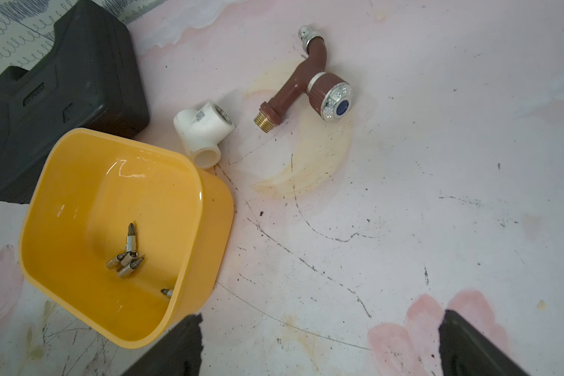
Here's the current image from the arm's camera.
To slide the white plastic tee pipe fitting at (206, 126) until it touches the brown tap at (329, 91), which way, right or left, must the white plastic tee pipe fitting at (206, 126) be pushed as seen in the image? Answer: right
Using only one horizontal arrow key, which one, left or right, walks a crosshair from the white plastic tee pipe fitting at (206, 126) onto the brown tap at (329, 91)? Answer: right
